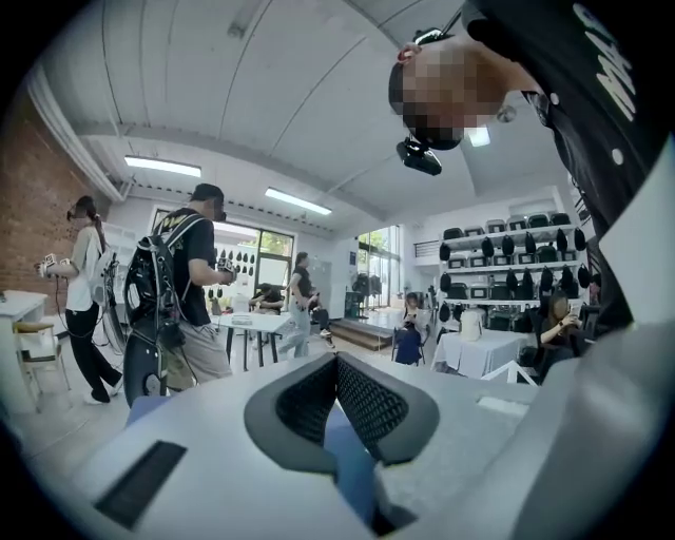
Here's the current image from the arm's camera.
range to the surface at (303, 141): 168 centimetres
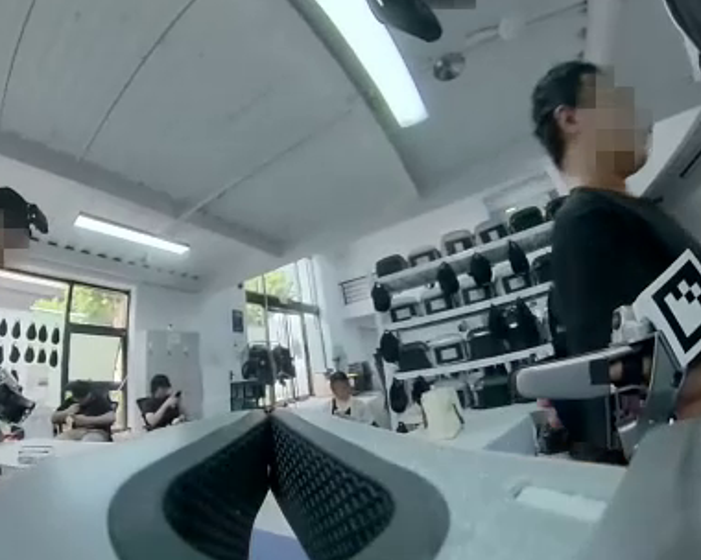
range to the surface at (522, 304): 214 centimetres
